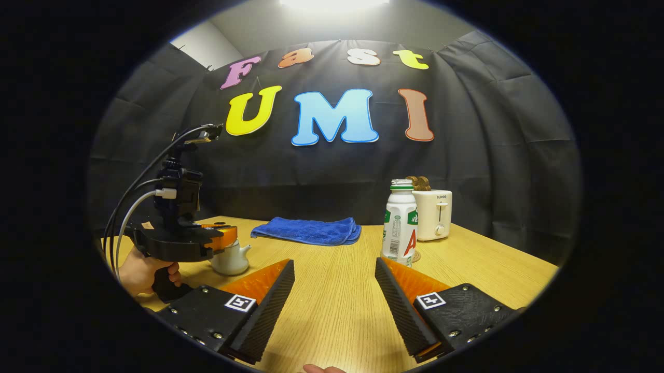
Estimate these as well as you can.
- please estimate depth for the wooden table at (336, 311)
(in inches)
- 6.4 inches.
- please estimate depth for the white teapot at (232, 262)
(in inches)
- 9.1 inches.
- please estimate depth for point (260, 104)
(in inches)
- 25.2 inches.
- please estimate depth for point (389, 83)
(in inches)
- 23.2 inches.
- please estimate depth for point (449, 213)
(in inches)
- 15.0 inches.
